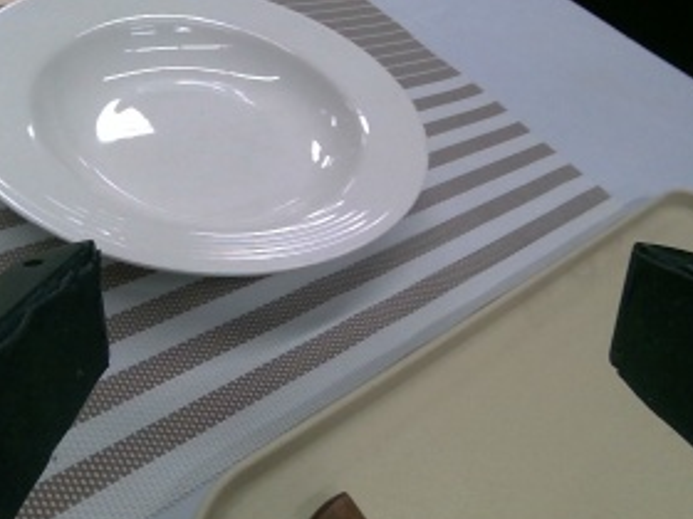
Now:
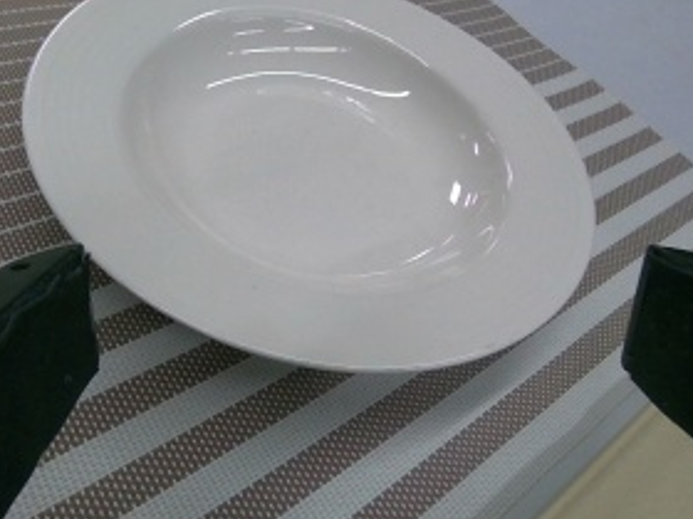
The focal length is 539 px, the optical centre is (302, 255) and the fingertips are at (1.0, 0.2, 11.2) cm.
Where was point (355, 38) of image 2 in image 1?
[235, 37]
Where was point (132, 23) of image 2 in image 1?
[39, 29]
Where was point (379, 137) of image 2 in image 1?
[257, 115]
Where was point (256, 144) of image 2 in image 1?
[144, 123]
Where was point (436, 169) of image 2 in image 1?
[304, 138]
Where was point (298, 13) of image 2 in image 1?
[186, 20]
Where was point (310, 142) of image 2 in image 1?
[191, 119]
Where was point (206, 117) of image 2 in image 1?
[105, 104]
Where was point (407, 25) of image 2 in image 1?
[286, 29]
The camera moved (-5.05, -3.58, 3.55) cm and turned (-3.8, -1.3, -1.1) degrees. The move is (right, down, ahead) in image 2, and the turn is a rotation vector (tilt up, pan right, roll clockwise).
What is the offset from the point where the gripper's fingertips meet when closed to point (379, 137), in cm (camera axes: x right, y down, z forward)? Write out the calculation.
Match in image 1: (257, 115)
Lens distortion: small
With the camera's turn undone = (257, 115) rotated by (3.8, 1.3, 1.1) degrees = (272, 76)
Parallax in x = 272 - 379 = -107 px
Pixels from centre = 272 - 302 = -30 px
Depth = (focal length · move right - pixels from centre · move ahead) / parallax = (539 · (-5.05) - (-30) · 3.55) / (-107) = (-2721.95 - (-106.5)) / (-107) = -2615.45 / (-107) = 24.4 cm
Right of the camera = (x - centre x) · depth / focal length = (379 - 302) · 24.4 / 539 = 3.5 cm
Down from the camera = (y - centre y) · depth / focal length = (137 - 255) · 24.4 / 539 = -5.3 cm
From the fingertips = (right, down, depth) - fingertips = (3.5, -5.3, 24.4) - (1.0, 0.2, 11.2) = (2.5, -5.5, 13.2) cm
Between the fingers? no
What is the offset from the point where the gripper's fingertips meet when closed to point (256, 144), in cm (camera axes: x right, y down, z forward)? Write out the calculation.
Match in image 1: (144, 123)
Lens distortion: small
With the camera's turn undone = (144, 123) rotated by (3.8, 1.3, 1.1) degrees = (157, 82)
Parallax in x = 157 - 256 = -99 px
Pixels from centre = 157 - 302 = -145 px
Depth = (focal length · move right - pixels from centre · move ahead) / parallax = (539 · (-5.05) - (-145) · 3.55) / (-99) = (-2721.95 - (-514.75)) / (-99) = -2207.2 / (-99) = 22.3 cm
Right of the camera = (x - centre x) · depth / focal length = (256 - 302) · 22.3 / 539 = -1.9 cm
Down from the camera = (y - centre y) · depth / focal length = (144 - 255) · 22.3 / 539 = -4.6 cm
From the fingertips = (right, down, depth) - fingertips = (-1.9, -4.6, 22.3) - (1.0, 0.2, 11.2) = (-2.9, -4.8, 11.1) cm
Between the fingers? no
